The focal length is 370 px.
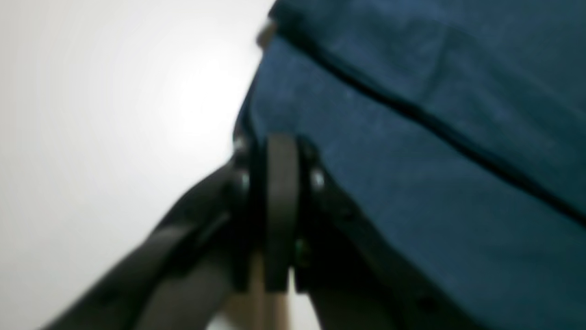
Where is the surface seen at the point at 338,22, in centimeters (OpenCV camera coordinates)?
(1.9, -6.1, 16.5)

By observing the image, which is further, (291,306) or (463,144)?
(463,144)

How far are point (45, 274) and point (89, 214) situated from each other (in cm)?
2.0

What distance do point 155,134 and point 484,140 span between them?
5.58 inches

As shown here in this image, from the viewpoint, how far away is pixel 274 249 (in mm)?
104

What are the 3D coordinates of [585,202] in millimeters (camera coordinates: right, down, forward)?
(140, 18, 187)

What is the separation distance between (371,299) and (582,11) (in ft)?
0.798

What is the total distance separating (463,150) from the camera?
6.85 inches

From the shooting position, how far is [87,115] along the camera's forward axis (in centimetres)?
11.5

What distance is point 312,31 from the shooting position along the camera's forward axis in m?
0.159

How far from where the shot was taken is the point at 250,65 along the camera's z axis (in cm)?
14.1

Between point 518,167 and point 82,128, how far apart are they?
181mm

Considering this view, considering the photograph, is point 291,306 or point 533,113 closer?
point 291,306

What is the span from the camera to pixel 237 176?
10.0 centimetres

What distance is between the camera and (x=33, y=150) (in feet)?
0.351

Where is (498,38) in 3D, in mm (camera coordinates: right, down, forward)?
(103, -64, 198)

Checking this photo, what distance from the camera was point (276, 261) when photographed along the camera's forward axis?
0.345 feet

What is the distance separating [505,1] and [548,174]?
97 mm

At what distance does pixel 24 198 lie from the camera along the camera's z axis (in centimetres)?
10.3

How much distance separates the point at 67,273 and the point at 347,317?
0.081 meters

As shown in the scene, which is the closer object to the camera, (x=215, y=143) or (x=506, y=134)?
(x=215, y=143)
